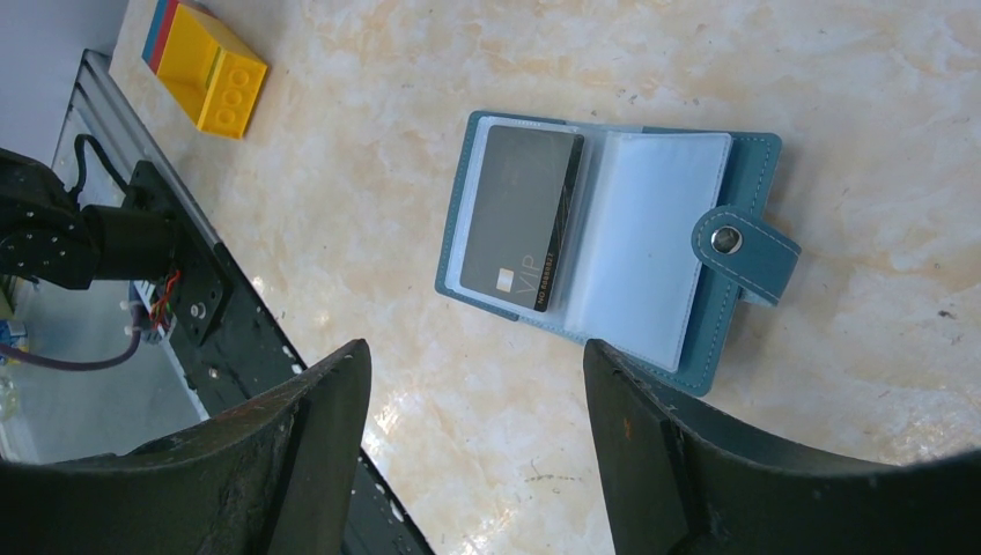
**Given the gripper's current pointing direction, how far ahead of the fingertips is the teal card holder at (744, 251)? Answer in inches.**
About 1.4 in, forward only.

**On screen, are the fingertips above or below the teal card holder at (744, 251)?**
In the picture, the fingertips are below the teal card holder at (744, 251).

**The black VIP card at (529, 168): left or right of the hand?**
right

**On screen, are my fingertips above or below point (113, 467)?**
The fingertips appear above point (113, 467) in the shot.

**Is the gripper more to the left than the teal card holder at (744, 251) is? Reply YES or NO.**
YES

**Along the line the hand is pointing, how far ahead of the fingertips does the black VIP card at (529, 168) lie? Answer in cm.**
It's 12.0 cm.

